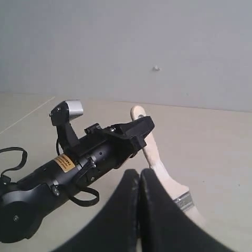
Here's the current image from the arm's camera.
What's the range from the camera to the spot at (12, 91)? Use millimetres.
1140 mm
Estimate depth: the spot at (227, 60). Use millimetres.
607 mm
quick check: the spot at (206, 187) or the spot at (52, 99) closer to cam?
The spot at (206, 187)
